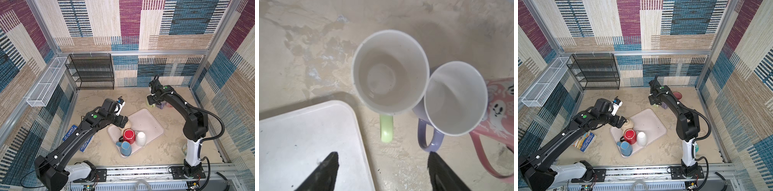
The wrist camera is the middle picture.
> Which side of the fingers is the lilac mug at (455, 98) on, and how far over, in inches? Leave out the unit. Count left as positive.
-5
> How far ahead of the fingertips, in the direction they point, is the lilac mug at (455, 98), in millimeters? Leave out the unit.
126
